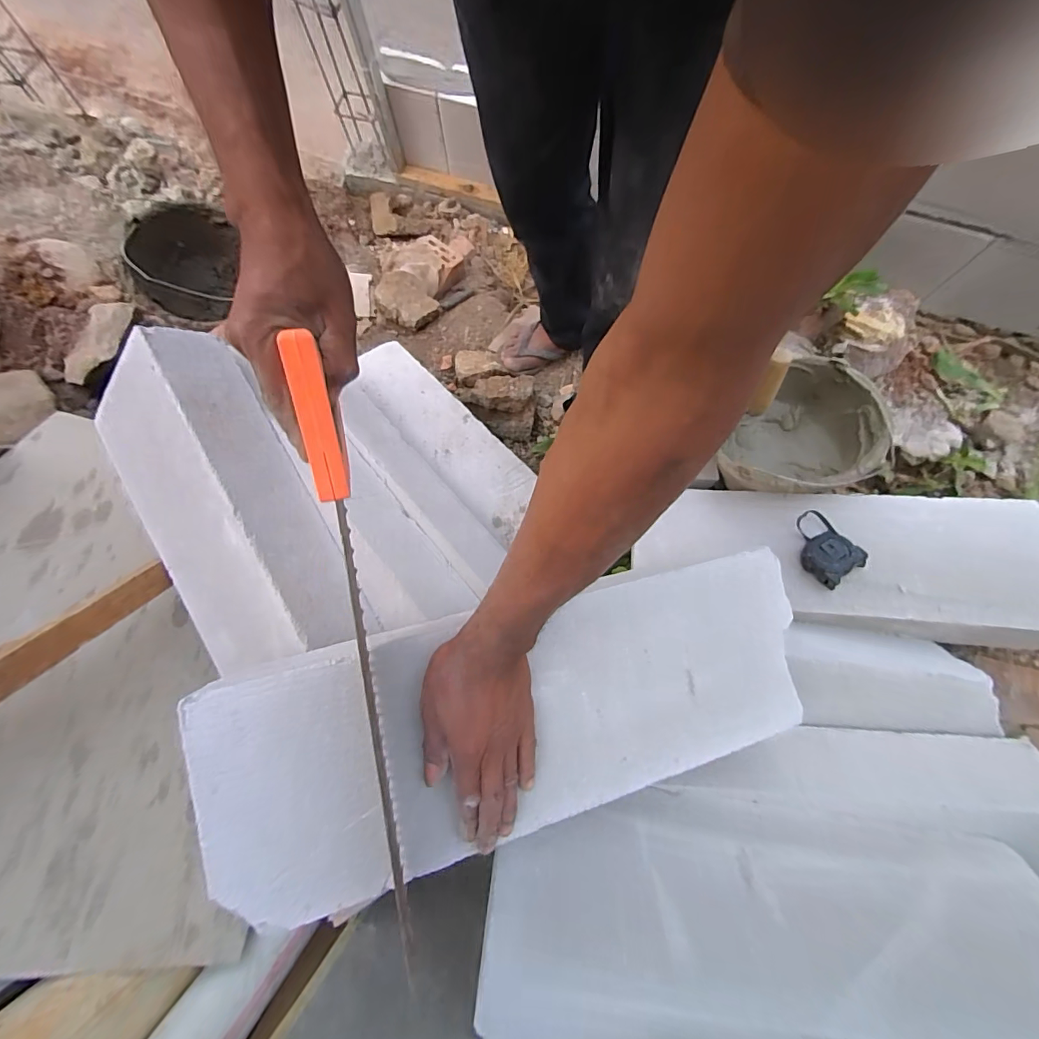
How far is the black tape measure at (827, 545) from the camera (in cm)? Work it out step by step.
Edge pixels: (800, 514), (863, 568)
Real size ~ 12.1 cm
Size in the image = sqrt((863 - 800)**2 + (568 - 514)**2) = 83 px
Focal length ~ 470 px
Distance = focal length * real size / size in the image = 470 * 12.1 / 83 = 68.5 cm
